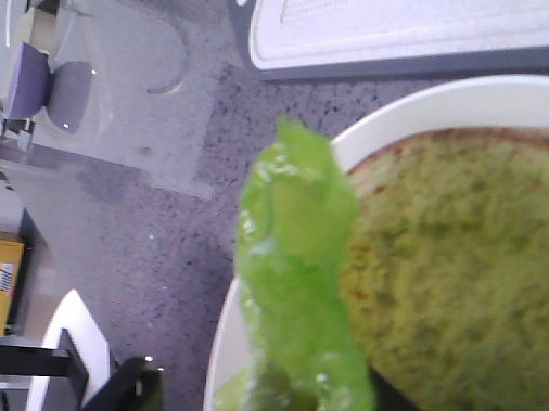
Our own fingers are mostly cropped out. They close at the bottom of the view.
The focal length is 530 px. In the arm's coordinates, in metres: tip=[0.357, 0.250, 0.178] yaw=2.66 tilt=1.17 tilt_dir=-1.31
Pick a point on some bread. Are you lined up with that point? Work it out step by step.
Bread: at (461, 279)
Going straight down, the gripper lands at: (243, 394)
Offset right in the picture ≈ 0.024 m
Offset up in the picture ≈ 0.027 m
Picture right, in the arm's axes = (cos(yaw), sin(yaw)) = (cos(2.66), sin(2.66)) = (-0.886, 0.463)
Picture up, in the arm's axes = (-sin(yaw), cos(yaw)) = (-0.463, -0.886)
Move = offset right × picture right + offset up × picture up = 0.024 × (-0.886, 0.463) + 0.027 × (-0.463, -0.886) = (-0.034, -0.013) m
New position = tip + move = (0.357, 0.250) + (-0.034, -0.013) = (0.323, 0.237) m
Distance to move = √((-0.034)² + (-0.013)²) = 0.036 m
Lined up (within 0.02 m)? 0.036 ≥ 0.02, so no
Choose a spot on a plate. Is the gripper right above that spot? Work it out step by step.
Plate: at (543, 102)
Going straight down, the gripper lands at: (243, 394)
Offset right in the picture ≈ 0.054 m
Offset up in the picture ≈ 0.058 m
Picture right, in the arm's axes = (cos(yaw), sin(yaw)) = (cos(2.66), sin(2.66)) = (-0.886, 0.463)
Picture up, in the arm's axes = (-sin(yaw), cos(yaw)) = (-0.463, -0.886)
Move = offset right × picture right + offset up × picture up = 0.054 × (-0.886, 0.463) + 0.058 × (-0.463, -0.886) = (-0.075, -0.026) m
New position = tip + move = (0.357, 0.250) + (-0.075, -0.026) = (0.282, 0.224) m
Distance to move = √((-0.075)² + (-0.026)²) = 0.079 m
Lined up (within 0.02 m)? 0.079 ≥ 0.02, so no
